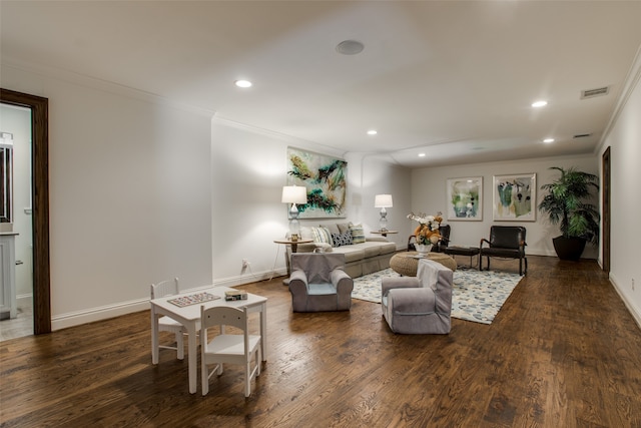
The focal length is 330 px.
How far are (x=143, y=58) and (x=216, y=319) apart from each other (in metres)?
2.48

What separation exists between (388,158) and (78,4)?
748 cm

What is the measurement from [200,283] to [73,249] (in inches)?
61.7

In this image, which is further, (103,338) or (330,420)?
(103,338)

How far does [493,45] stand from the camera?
274 cm

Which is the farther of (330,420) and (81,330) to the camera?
(81,330)

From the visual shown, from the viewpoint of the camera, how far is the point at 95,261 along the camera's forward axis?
11.6ft

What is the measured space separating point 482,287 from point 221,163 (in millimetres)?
4431

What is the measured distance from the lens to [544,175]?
8.60 meters

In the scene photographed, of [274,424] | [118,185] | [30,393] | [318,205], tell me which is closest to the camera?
[274,424]

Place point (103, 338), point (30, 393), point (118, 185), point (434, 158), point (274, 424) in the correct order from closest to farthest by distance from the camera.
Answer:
1. point (274, 424)
2. point (30, 393)
3. point (103, 338)
4. point (118, 185)
5. point (434, 158)

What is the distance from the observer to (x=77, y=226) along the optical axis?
3.43m

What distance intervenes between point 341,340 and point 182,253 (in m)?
2.46

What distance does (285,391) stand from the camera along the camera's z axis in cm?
220

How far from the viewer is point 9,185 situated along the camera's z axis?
430 cm

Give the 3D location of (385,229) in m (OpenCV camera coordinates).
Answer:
(1.64, 0.38, 8.31)

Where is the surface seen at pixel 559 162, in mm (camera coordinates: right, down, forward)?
(6112, -1307, 8391)

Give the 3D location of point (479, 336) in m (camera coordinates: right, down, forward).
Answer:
(1.53, 1.18, 3.16)

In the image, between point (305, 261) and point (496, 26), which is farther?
point (305, 261)

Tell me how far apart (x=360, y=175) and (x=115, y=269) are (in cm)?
574

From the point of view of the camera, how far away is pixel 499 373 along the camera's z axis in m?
2.43

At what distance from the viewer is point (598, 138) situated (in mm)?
6359

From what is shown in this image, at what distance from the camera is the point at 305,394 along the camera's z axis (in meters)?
2.16
